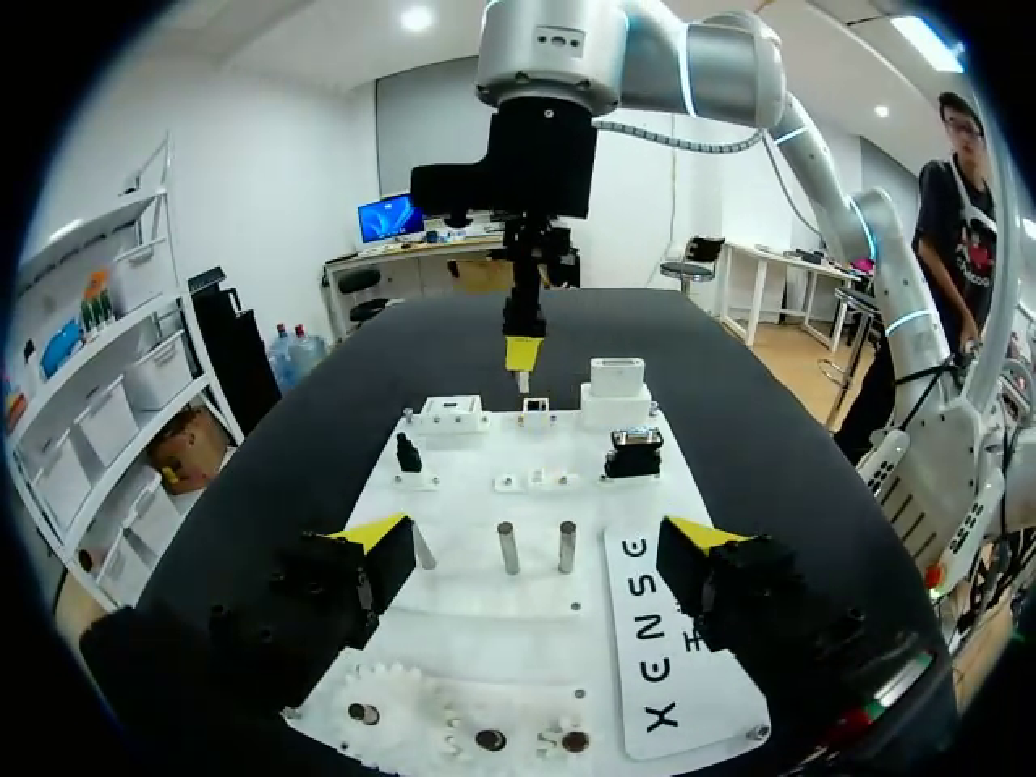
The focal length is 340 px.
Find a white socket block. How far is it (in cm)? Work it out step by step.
Position in the image: (612, 376)
Edges: (591, 377), (643, 377)
Size in the image = 643 - 591 = 52 px
True size ≈ 4.3 cm
Distance = focal length × true size / size in the image = 340 × 4.3 / 52 = 28.1 cm
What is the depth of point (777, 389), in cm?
34.3
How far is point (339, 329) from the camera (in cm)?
240.3
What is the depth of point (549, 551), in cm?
19.0
